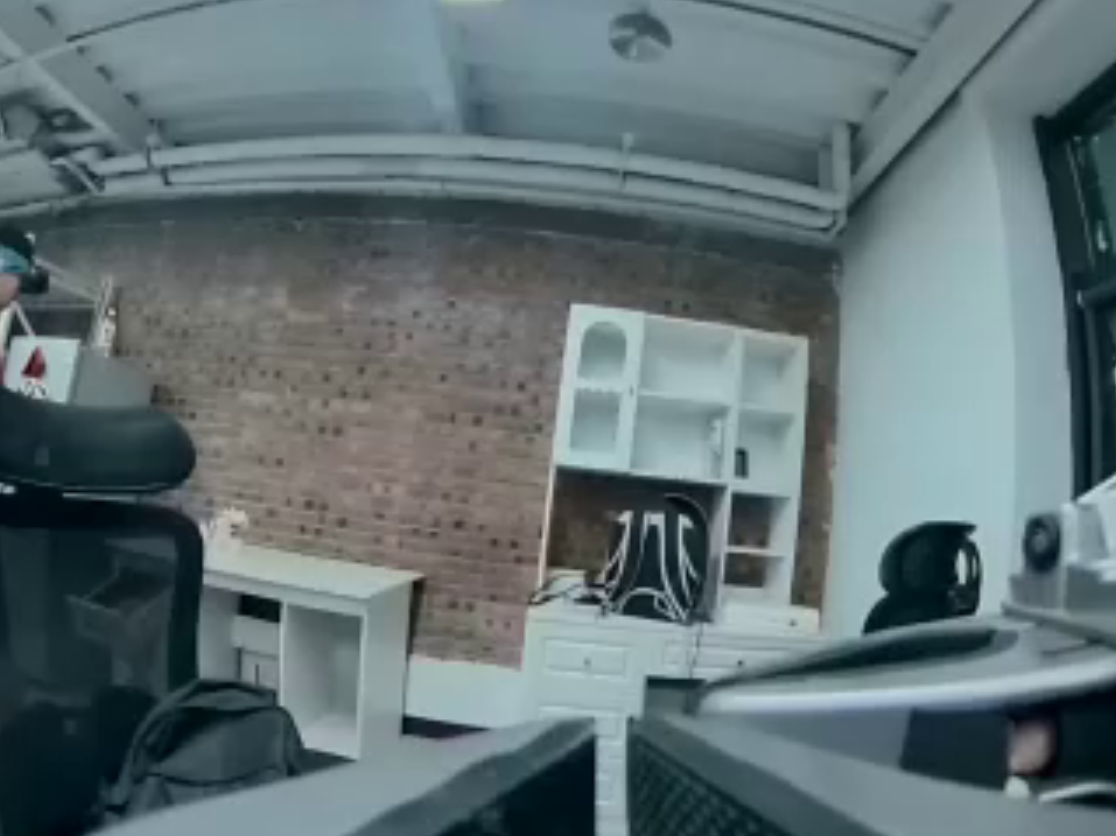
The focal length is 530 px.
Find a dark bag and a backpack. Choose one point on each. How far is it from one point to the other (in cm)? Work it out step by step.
Dark bag: pixel (208, 739), depth ≈ 60.4 cm
Backpack: pixel (659, 564), depth ≈ 168.3 cm
Difference in the image plane ≈ 74.5 cm
Depth difference = 168.3 − 60.4 = 107.9 cm
Straight-line distance = √(difference in the image plane² + depth difference²) = √(74.5² + 107.9²) = 131.1 cm
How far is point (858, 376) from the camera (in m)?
2.191
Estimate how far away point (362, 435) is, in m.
2.223
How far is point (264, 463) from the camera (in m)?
2.182
